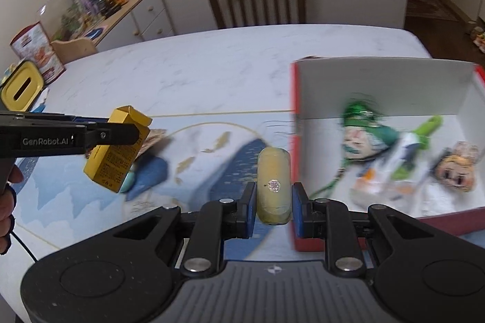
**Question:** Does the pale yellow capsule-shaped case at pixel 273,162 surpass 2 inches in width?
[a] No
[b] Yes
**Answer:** [a]

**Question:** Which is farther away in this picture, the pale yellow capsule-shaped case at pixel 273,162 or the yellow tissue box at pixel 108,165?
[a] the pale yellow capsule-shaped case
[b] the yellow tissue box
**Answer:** [b]

